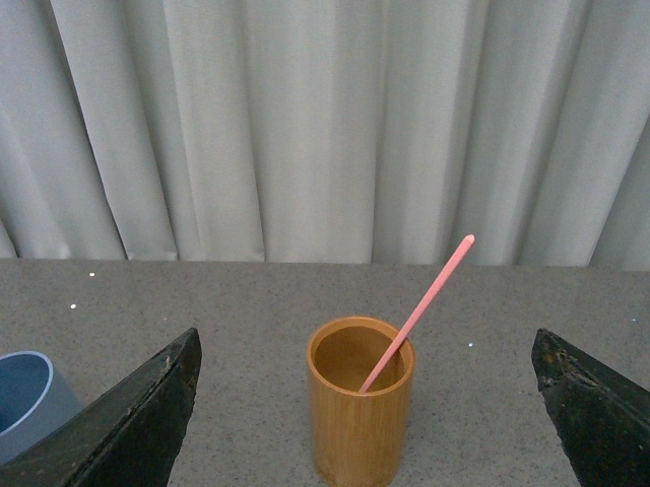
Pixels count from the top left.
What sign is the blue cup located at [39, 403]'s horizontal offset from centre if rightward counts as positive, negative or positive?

Negative.

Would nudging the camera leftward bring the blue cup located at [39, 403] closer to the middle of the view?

Yes.

